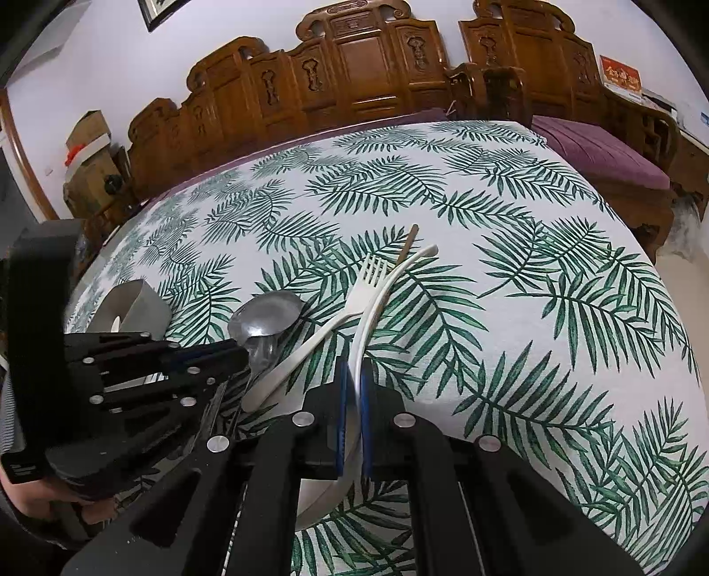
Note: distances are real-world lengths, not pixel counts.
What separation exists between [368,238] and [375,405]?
19.8 cm

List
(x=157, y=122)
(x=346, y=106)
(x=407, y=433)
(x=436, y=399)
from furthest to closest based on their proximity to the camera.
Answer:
(x=157, y=122), (x=346, y=106), (x=436, y=399), (x=407, y=433)

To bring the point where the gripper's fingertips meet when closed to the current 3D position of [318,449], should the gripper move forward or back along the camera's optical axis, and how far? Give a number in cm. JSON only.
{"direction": "back", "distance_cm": 5.9}

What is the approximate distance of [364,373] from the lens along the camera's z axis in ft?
0.365

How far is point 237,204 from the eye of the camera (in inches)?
17.08

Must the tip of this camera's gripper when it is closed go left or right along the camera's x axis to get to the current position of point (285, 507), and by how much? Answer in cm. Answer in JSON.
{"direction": "left", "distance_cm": 1.7}

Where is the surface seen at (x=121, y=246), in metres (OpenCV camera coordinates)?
(-0.696, -0.159, 0.591)

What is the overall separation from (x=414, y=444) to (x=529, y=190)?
0.321 meters

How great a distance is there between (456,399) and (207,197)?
24.63 inches

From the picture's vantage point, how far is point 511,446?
0.117m

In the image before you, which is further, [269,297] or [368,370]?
[269,297]

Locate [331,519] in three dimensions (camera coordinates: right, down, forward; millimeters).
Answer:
(-12, 123, 115)

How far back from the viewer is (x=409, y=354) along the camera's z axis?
6.86 inches

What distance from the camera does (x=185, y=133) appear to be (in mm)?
1179

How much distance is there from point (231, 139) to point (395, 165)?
1.264m

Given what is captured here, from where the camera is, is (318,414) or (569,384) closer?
(318,414)

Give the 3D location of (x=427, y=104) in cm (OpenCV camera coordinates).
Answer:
(32.0, -83.3, 92.0)

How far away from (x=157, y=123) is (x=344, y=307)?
6.332 feet

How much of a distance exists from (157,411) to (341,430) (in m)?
0.089

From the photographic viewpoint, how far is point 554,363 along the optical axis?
137 millimetres

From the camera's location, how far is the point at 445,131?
0.438 metres

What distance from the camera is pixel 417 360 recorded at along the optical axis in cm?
16.9

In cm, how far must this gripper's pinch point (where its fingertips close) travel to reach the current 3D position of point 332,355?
6.2

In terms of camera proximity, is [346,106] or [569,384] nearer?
[569,384]

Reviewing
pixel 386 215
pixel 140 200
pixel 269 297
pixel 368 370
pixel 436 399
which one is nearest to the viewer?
pixel 368 370

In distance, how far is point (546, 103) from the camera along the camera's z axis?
0.741 meters

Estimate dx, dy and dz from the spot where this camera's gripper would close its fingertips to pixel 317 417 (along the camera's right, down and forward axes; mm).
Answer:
(-13, 2, -46)
